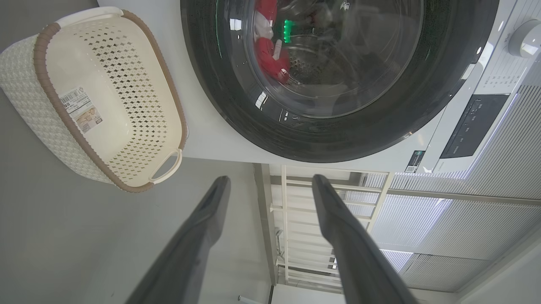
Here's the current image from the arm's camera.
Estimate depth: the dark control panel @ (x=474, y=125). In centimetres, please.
Its depth is about 40.7 centimetres.

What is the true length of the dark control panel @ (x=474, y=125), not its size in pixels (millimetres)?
Looks like 147 millimetres.

